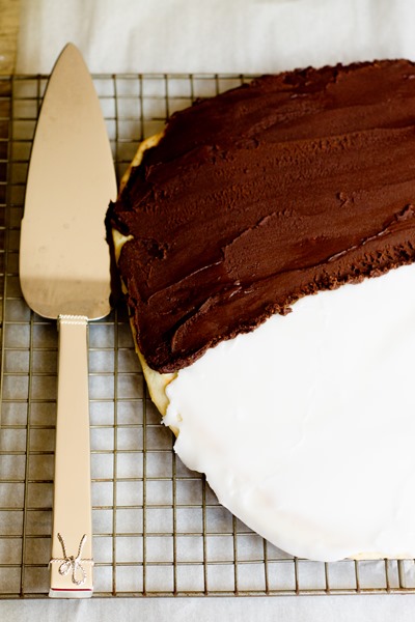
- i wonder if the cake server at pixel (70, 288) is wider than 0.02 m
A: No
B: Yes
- B: Yes
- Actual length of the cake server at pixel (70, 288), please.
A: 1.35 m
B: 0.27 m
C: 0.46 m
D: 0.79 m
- B: 0.27 m
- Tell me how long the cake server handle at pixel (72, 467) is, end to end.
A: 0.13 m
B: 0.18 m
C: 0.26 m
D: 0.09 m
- A: 0.13 m
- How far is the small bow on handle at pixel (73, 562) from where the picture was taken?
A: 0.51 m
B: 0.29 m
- A: 0.51 m
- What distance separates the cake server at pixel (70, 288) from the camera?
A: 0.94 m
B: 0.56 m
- B: 0.56 m
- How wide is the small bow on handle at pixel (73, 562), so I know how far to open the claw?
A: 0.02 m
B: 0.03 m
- A: 0.02 m
